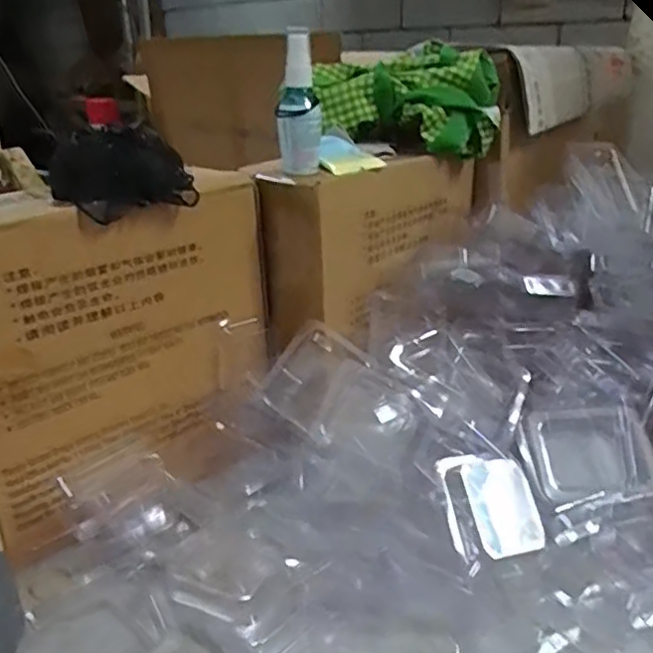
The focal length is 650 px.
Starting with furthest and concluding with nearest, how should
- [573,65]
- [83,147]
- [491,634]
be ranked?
[573,65] > [83,147] > [491,634]

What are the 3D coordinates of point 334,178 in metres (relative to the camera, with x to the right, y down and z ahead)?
(0.007, -0.132, 0.582)

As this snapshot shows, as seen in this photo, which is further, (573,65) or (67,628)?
(573,65)

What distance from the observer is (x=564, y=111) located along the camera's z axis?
78.2cm

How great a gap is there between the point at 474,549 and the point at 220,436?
0.860 feet

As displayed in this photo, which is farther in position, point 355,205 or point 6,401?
point 355,205

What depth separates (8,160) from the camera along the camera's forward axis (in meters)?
2.465

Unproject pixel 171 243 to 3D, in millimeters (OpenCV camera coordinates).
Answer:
(-127, -69, 540)

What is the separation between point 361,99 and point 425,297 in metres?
0.225

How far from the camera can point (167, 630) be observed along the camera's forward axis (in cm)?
45.7

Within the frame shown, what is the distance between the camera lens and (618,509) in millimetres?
507

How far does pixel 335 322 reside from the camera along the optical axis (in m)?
0.624

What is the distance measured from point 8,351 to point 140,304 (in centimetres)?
10.8

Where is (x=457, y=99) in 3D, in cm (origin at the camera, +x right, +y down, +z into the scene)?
(13.5, -23.4, 67.0)

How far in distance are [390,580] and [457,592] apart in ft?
0.163

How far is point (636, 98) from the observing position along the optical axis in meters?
0.925

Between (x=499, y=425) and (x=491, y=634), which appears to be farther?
(x=499, y=425)

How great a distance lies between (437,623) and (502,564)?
0.217ft

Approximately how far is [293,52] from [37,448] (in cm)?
39.0

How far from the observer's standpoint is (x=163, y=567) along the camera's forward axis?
513 mm

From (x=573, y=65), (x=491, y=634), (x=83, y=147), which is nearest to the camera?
(x=491, y=634)

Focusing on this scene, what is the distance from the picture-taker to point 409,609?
18.41 inches

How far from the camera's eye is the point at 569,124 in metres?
0.822
